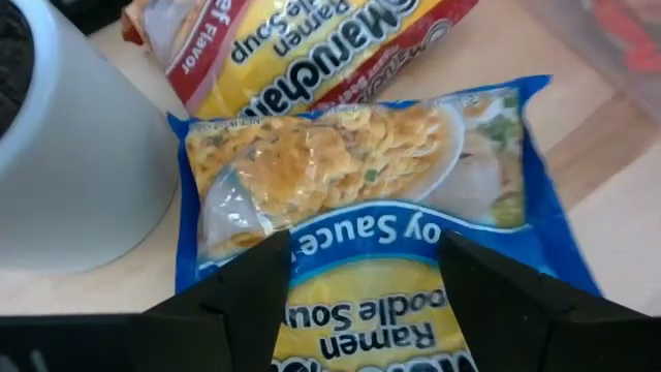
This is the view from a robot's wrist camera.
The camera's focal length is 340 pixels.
Are the fingertips left or right of the orange packet at (300, 47) from this viewpoint?
right
What camera-frame translation would place the orange packet at (300, 47) exactly where the blue-and-yellow noodle packet at (373, 248) is (left/right, up/down, forward/back)?
right 2.8 cm / down 8.2 cm / back 3.3 cm
